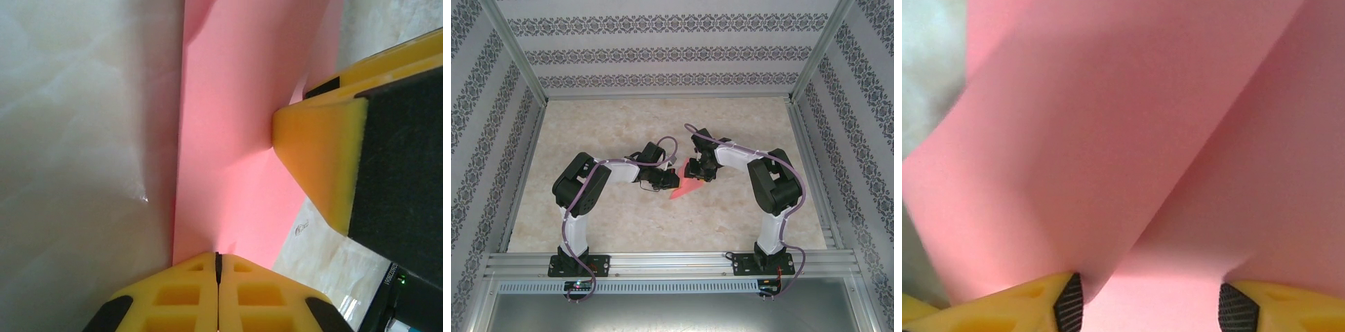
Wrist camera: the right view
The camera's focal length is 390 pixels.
Looking through the camera, the paper @ <1166, 103> is about 3 inches away.
In the tool frame, the up-or-down offset from the tool line to the paper @ <1166, 103> is 2 inches up.
